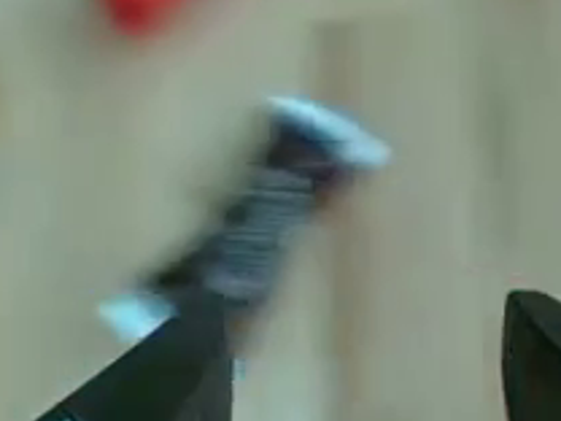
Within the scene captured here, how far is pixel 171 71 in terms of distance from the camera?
9.62 inches

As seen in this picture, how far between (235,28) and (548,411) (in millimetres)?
175

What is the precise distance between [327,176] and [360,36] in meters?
0.046

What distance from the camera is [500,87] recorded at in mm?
232

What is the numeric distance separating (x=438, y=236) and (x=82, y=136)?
0.327ft

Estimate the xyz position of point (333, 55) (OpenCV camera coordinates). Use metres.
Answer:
(0.015, -0.043, 0.240)

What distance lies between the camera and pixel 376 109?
0.768ft

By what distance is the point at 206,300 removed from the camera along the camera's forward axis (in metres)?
0.213

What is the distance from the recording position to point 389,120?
0.764 feet

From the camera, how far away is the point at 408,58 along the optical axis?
23.7 centimetres

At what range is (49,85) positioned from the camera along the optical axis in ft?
0.811

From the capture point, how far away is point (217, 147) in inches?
9.30

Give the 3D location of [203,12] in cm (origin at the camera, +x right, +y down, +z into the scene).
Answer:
(-2.2, -5.6, 24.8)

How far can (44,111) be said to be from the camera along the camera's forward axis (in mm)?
245

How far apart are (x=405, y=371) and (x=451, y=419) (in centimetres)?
1.6

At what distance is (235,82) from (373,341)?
0.080 meters

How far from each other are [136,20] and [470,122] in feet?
0.307

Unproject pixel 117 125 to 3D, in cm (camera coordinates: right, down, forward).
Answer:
(-4.4, -2.3, 24.1)
